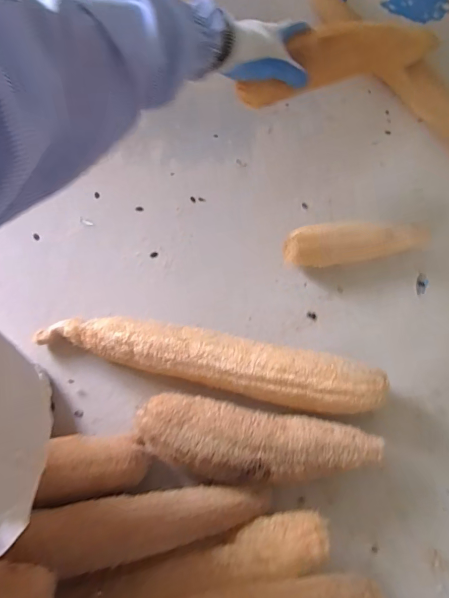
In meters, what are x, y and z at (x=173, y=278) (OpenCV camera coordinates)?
(-0.082, -0.037, 0.611)

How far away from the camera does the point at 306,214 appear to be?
0.648m

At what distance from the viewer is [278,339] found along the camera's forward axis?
57.3 cm

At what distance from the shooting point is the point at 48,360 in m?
0.565

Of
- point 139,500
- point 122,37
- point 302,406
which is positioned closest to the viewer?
point 122,37

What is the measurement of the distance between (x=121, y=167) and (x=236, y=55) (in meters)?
0.347

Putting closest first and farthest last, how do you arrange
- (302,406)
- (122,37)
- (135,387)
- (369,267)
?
(122,37)
(302,406)
(135,387)
(369,267)

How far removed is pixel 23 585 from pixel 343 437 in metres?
0.343

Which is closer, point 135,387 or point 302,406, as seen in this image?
point 302,406

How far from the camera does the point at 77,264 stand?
62.5cm

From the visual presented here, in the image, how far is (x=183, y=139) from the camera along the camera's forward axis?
0.707 meters

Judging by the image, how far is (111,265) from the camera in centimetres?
62.2

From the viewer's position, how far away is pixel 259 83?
0.458 metres

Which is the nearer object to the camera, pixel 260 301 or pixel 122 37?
pixel 122 37

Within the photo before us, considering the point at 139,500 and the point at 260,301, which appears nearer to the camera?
the point at 139,500

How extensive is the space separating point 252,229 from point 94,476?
420 mm

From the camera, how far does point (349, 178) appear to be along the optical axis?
26.22 inches

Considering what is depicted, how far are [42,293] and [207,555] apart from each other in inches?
16.59

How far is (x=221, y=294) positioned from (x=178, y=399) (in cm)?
18.0

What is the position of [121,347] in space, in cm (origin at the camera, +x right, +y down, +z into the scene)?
(-13.5, 6.0, 51.3)

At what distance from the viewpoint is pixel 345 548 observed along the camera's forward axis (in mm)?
487

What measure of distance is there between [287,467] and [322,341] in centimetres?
18.7

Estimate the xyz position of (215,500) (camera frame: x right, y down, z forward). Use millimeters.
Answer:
(-9, 222, 454)
